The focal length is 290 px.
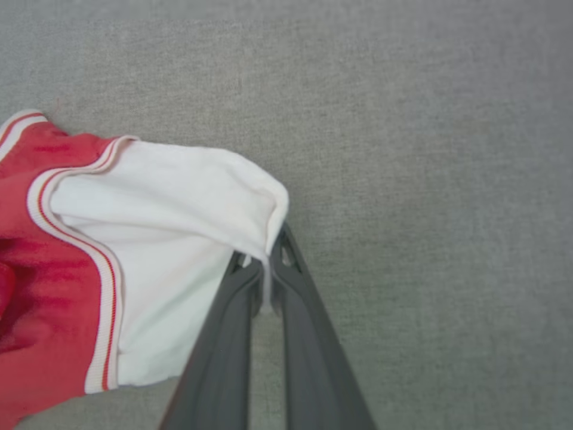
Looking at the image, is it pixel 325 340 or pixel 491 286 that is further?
pixel 491 286

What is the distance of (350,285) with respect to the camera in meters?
0.144

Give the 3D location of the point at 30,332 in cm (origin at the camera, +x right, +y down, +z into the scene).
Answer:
(-13.4, 6.2, 13.7)

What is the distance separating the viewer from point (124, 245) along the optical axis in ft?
0.445

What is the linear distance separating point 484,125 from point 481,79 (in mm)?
27

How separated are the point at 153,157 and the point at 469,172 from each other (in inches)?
6.13

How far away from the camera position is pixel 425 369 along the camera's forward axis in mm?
136

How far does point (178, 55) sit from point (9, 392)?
0.205 meters

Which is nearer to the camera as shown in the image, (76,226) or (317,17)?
(76,226)

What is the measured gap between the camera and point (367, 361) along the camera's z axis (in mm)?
139

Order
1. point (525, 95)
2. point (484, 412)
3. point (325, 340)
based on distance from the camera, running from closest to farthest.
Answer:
point (325, 340), point (484, 412), point (525, 95)

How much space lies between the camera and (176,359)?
13.0 cm

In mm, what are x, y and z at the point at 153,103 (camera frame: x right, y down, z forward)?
(-80, -68, 167)

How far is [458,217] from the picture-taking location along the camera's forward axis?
5.73 inches

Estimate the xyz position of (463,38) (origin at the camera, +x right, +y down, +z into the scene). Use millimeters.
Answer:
(96, -96, 162)

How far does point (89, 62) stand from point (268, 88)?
12.7 cm

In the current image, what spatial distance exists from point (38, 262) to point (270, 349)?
0.428ft

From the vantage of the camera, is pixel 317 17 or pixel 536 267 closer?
pixel 536 267

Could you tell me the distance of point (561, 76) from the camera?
0.504ft

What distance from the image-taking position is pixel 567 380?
0.422 feet

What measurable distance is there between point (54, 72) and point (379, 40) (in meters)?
0.213

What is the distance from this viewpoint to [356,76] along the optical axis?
16.1cm

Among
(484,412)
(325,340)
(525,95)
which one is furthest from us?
(525,95)
